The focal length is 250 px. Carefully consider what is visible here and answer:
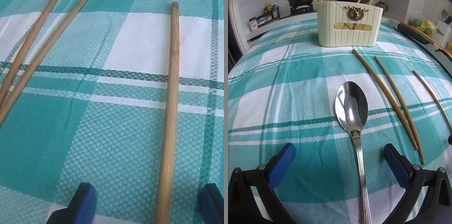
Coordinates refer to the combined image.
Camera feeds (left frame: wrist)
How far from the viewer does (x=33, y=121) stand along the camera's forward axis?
0.16 metres

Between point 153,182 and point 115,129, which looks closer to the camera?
point 153,182

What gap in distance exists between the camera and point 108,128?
0.15 meters

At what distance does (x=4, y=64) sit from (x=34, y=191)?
0.400 feet

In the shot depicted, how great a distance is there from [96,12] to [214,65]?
0.12 metres

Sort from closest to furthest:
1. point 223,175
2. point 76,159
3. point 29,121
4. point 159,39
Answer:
point 223,175 → point 76,159 → point 29,121 → point 159,39

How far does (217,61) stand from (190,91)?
1.43 inches

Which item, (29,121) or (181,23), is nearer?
(29,121)

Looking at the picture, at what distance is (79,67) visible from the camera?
0.18 meters

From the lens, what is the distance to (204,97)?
0.486ft

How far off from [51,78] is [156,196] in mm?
114

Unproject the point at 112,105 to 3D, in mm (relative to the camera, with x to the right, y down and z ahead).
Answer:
(1, -4, 157)

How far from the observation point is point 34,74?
7.34 inches

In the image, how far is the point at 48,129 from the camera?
0.505ft

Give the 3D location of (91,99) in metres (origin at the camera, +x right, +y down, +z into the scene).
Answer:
(-0.014, -0.008, 0.162)

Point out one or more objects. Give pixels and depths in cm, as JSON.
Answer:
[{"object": "single chopstick", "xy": [170, 126], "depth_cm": 13.9}]

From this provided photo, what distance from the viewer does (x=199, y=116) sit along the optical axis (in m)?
0.14

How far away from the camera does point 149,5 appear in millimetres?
216
